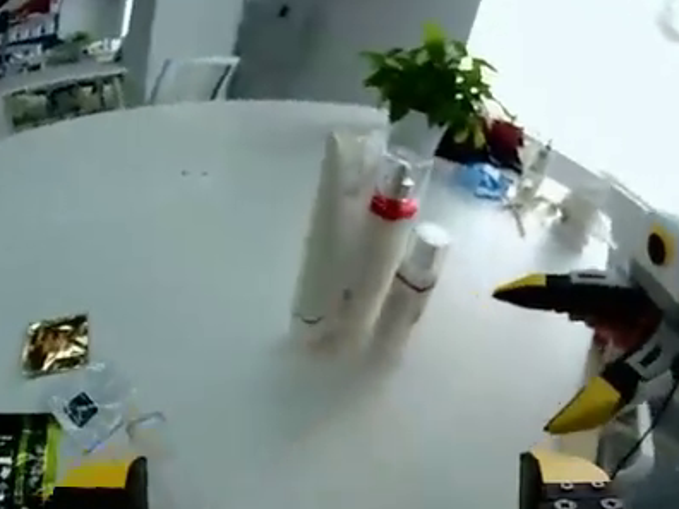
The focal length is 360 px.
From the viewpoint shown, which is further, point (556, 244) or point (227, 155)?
point (556, 244)

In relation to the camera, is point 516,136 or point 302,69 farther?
point 302,69

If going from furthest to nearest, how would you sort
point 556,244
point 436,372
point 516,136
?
point 516,136
point 556,244
point 436,372

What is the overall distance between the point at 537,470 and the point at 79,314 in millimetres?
341

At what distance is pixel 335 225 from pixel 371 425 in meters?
0.149

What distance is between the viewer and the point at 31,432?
0.518 ft

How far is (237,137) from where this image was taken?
74.3cm

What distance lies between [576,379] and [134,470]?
1.477 feet

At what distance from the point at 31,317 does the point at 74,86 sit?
4048 millimetres

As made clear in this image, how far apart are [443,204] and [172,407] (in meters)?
0.604

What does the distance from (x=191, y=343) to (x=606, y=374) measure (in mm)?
308

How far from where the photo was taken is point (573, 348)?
0.403 m

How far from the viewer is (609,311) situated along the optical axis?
223 millimetres

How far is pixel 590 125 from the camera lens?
1.676 m

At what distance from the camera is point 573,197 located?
74.9 cm

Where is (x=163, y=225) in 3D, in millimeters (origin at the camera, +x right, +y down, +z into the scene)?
(-210, -40, 402)

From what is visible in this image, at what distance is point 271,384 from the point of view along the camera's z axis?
0.259 meters

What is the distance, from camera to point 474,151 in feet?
3.348

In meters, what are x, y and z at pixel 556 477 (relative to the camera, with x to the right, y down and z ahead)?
(0.062, 0.059, 0.074)

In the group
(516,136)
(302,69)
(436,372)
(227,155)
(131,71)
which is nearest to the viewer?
(436,372)

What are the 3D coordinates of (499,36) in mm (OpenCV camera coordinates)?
(1019, -1424, 1851)

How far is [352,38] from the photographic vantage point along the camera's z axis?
2404mm
